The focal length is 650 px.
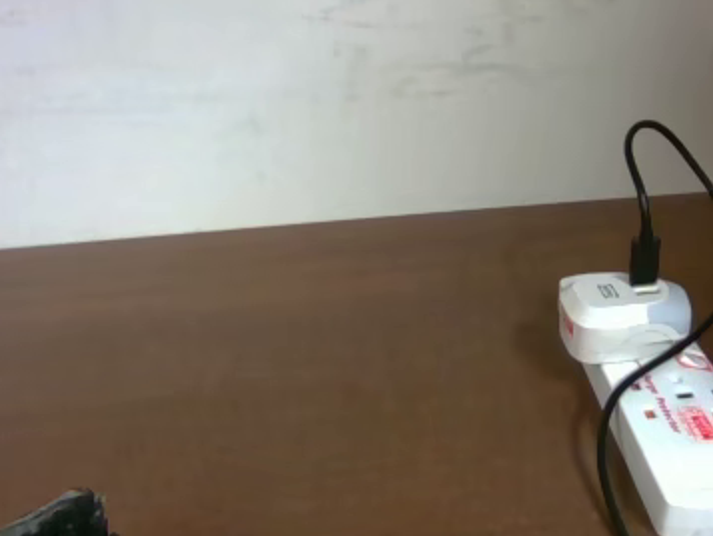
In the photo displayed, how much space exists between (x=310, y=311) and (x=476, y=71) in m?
0.255

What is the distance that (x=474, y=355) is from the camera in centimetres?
41.2

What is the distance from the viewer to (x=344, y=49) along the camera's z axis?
0.556 meters

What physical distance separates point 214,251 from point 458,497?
1.170 ft

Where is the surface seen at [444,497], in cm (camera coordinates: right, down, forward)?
(4.4, 11.2, 31.2)

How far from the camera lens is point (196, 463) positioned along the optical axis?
0.354m

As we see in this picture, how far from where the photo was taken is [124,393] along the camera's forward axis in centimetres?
41.9

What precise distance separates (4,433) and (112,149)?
0.289 m

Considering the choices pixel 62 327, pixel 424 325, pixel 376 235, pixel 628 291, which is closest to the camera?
pixel 628 291

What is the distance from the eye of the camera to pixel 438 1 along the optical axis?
0.535 m

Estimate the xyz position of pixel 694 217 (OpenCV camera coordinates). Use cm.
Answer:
(30.5, -4.6, 55.8)

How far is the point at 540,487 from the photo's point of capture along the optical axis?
1.013 feet

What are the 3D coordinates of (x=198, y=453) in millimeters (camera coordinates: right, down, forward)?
(-85, 101, 361)

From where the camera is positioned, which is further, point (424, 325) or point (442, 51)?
point (442, 51)

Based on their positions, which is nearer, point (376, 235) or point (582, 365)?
point (582, 365)

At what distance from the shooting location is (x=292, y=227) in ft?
2.059

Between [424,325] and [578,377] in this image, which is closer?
[578,377]

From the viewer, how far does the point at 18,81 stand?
0.581 meters

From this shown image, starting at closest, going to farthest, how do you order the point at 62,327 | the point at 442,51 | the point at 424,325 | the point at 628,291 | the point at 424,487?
the point at 424,487
the point at 628,291
the point at 424,325
the point at 62,327
the point at 442,51

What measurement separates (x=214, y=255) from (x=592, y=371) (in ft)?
1.166

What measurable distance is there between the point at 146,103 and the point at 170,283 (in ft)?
0.526

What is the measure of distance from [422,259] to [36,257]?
35.7 cm

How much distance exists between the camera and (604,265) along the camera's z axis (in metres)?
0.496
